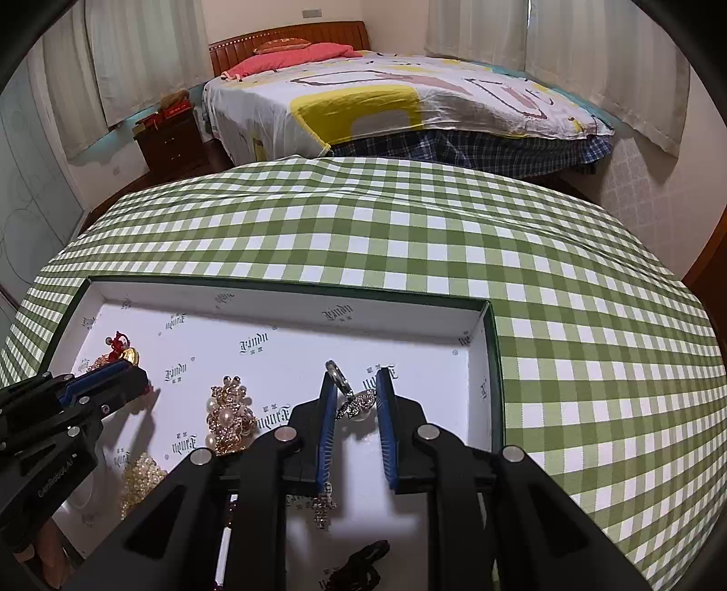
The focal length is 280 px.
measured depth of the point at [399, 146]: 40.1 centimeters
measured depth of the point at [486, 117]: 42.8 centimeters
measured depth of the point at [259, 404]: 13.6 centimeters
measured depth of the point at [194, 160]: 154.7 centimeters
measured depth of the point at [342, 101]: 31.9 centimeters
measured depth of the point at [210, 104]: 114.7 centimeters
